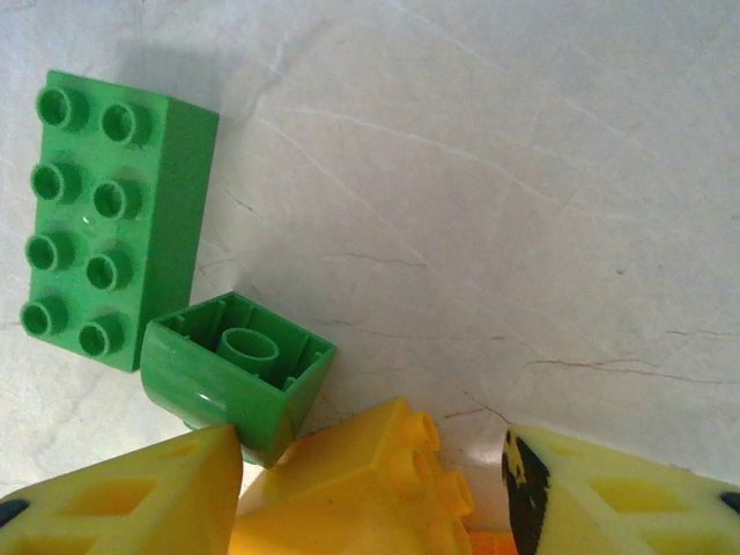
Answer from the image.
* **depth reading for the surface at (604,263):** 95 mm
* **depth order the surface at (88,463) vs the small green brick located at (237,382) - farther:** the surface at (88,463)
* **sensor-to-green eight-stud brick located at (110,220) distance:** 97 mm
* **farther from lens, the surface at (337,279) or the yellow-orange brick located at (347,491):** the surface at (337,279)
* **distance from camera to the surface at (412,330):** 107 mm
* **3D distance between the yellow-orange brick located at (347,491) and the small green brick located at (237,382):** 29 mm
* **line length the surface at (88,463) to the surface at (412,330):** 110 mm
